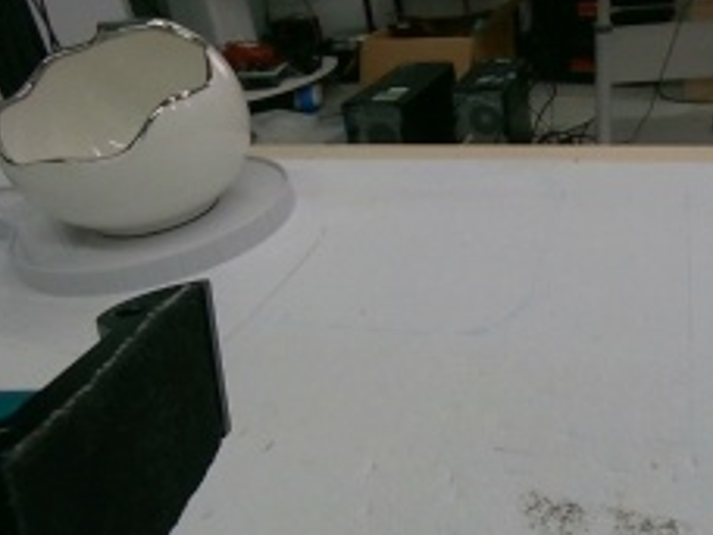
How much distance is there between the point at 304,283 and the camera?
359mm

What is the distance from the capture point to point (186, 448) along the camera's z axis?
8.6 centimetres

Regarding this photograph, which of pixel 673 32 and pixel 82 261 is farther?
pixel 673 32

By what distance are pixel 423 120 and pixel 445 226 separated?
144.9 cm

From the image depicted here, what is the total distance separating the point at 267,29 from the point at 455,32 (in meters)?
1.04

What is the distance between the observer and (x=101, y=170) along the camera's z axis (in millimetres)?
367

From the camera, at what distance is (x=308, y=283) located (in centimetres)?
35.8

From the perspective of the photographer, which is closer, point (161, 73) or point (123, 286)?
point (123, 286)

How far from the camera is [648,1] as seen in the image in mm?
1751

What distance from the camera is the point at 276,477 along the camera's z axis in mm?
243

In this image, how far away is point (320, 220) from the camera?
0.42m

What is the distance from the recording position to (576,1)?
2.60 m

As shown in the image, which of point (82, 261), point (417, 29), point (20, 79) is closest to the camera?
point (82, 261)

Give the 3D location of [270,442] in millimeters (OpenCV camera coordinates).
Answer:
(-30, 65, 258)

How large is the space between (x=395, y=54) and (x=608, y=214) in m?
2.42

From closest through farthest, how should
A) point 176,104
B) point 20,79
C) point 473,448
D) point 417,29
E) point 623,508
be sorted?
1. point 623,508
2. point 473,448
3. point 176,104
4. point 20,79
5. point 417,29

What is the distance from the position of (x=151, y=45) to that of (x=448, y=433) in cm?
30.8

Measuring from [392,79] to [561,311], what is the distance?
5.510 feet

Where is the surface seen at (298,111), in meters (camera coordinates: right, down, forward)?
(-0.234, -0.674, 3.025)

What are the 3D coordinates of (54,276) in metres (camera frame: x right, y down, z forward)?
(-0.159, 0.005, 0.394)

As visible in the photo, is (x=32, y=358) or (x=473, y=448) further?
(x=32, y=358)

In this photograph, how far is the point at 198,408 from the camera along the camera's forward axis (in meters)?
0.09
